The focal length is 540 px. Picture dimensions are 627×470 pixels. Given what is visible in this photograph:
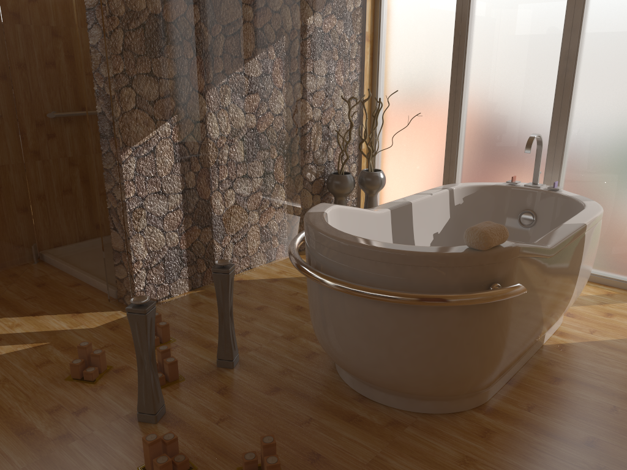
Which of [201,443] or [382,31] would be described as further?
[382,31]

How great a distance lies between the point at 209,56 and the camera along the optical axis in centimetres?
290

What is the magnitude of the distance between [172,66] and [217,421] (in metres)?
1.75

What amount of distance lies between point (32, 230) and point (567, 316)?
3.29 m

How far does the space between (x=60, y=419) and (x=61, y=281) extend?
1.47m

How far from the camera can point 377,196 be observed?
4291 mm

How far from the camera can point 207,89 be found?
294 cm

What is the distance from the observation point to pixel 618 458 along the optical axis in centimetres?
183

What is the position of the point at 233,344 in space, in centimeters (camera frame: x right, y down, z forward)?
(-35, 47, 235)

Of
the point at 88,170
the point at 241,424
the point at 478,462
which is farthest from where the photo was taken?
the point at 88,170

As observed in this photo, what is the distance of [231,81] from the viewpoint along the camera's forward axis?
3044 mm

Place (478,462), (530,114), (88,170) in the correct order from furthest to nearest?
1. (88,170)
2. (530,114)
3. (478,462)

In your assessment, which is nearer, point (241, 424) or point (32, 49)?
point (241, 424)

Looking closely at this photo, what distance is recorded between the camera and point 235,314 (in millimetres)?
2870

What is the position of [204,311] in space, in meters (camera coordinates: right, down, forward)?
(-0.58, 0.41, 2.90)

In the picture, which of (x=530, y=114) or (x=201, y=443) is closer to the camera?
(x=201, y=443)

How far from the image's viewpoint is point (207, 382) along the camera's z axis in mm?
2254

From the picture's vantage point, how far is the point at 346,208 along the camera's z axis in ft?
7.74

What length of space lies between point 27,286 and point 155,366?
167cm

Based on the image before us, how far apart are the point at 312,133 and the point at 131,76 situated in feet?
4.49

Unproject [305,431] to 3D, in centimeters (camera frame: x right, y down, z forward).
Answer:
(-3, 71, 195)

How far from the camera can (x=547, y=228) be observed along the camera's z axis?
9.92ft

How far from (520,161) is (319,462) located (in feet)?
8.09
